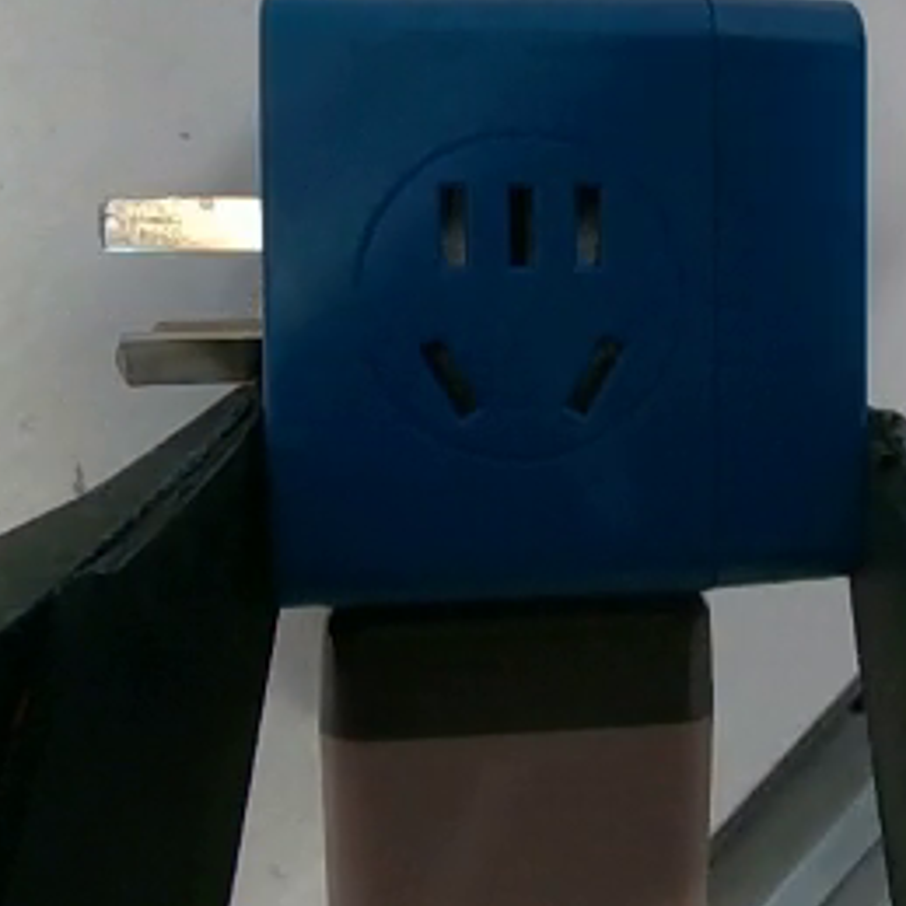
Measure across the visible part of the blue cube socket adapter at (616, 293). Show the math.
Physical size ~ 5.7 cm
Endpoints: (265, 297), (860, 291)
Apparent size = sqrt((860 - 265)**2 + (297 - 291)**2) = 595 px
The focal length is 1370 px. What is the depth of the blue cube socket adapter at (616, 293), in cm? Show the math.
Distance from the camera = focal length * physical size / apparent size = 1370 * 5.7 / 595 = 13.1 cm
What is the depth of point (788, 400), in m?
0.134
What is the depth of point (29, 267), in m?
0.179
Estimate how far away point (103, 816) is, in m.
0.093
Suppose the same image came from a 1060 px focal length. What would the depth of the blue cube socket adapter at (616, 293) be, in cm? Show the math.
Distance from the camera = focal length * physical size / apparent size = 1060 * 5.7 / 595 = 10.2 cm
